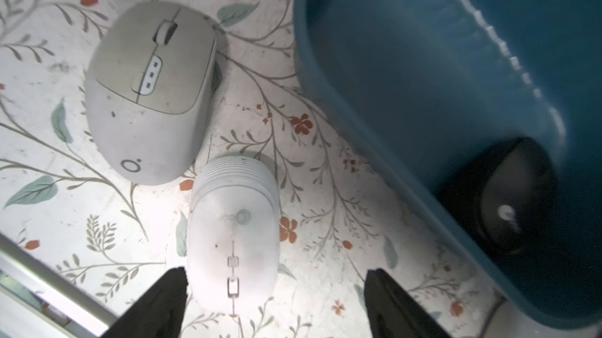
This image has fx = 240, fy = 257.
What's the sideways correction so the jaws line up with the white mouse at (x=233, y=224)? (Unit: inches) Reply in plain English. With respect to the gripper tips, the lateral displacement of the white mouse at (x=233, y=224) is 1.1 inches to the left.
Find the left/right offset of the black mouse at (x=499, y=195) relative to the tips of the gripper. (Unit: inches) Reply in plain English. I need to move sideways to line up with the black mouse at (x=499, y=195), and the move is 5.8 inches to the right.
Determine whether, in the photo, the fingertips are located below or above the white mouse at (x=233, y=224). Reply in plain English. In the photo, the fingertips are below the white mouse at (x=233, y=224).
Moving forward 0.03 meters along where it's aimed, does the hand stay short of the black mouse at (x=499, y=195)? Yes.
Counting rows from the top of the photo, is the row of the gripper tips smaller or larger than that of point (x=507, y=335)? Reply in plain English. The row number is smaller for the gripper tips.
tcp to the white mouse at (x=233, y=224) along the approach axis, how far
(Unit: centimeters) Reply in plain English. The forward distance from the fingertips along the gripper's axis to the white mouse at (x=233, y=224) is 4.4 centimeters.
